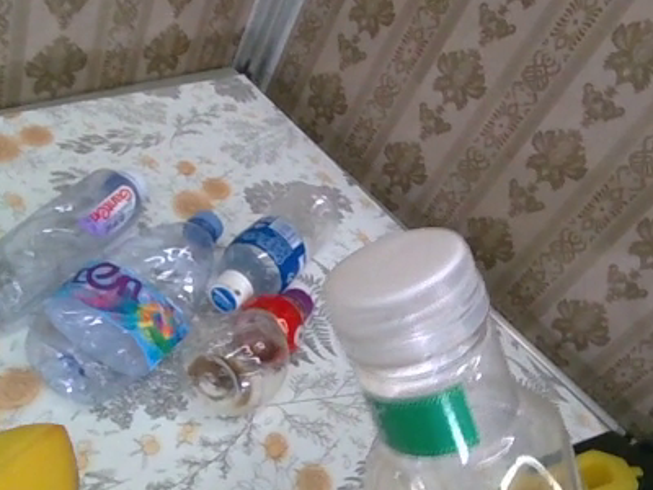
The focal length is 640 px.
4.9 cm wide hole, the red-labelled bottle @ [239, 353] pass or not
nope
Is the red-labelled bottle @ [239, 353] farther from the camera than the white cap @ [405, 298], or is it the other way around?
red-labelled bottle
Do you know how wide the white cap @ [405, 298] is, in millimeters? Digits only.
37
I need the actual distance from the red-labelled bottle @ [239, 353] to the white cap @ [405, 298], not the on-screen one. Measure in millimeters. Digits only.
328
